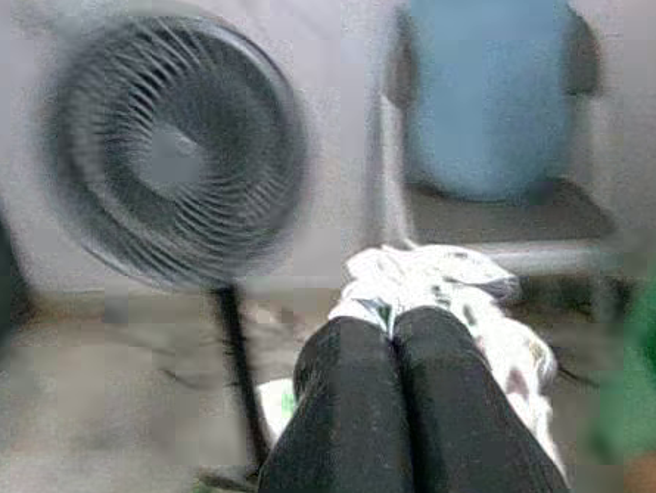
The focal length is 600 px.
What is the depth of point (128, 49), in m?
0.525
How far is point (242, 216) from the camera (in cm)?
57.9
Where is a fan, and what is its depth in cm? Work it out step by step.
Position in the image: (179, 129)
Endpoints: (64, 215), (276, 244)
Size in pixels = sqrt((276 - 64)^2 + (244 - 215)^2) = 214 px
Real size: about 20.3 cm
Depth = focal length * real size / size in pixels = 600 * 20.3 / 214 = 56.9 cm
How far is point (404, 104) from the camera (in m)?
1.135
